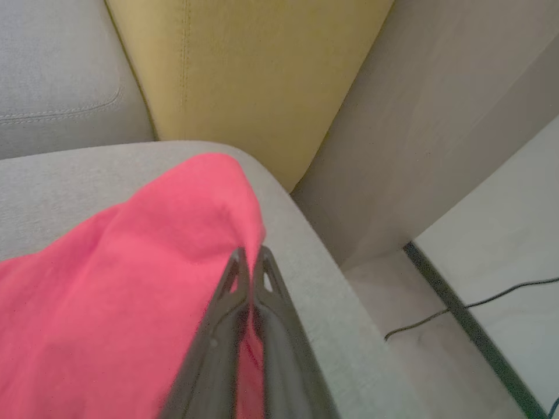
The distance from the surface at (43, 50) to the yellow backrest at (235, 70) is eleven inches.
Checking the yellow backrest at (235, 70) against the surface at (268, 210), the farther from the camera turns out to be the yellow backrest at (235, 70).
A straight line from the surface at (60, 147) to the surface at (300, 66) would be thirteen inches long.
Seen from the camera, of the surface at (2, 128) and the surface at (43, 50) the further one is the surface at (43, 50).
